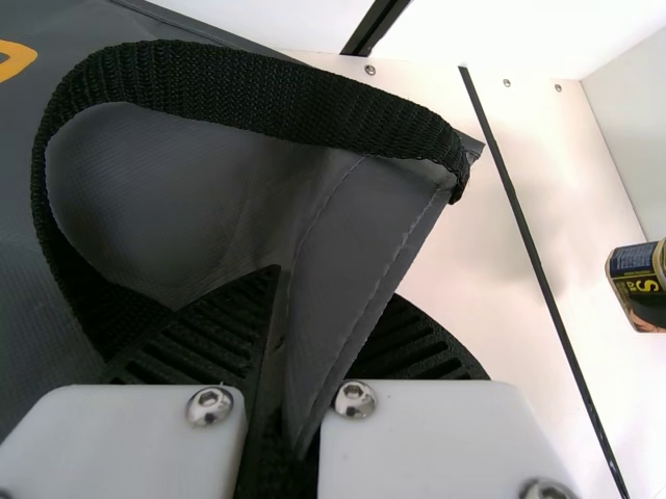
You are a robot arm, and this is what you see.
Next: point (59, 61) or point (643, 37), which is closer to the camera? point (59, 61)
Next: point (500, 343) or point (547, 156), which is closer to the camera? point (500, 343)
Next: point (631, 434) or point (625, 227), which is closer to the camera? point (631, 434)
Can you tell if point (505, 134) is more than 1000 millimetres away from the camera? nope
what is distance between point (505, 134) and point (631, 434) around 416 millimetres
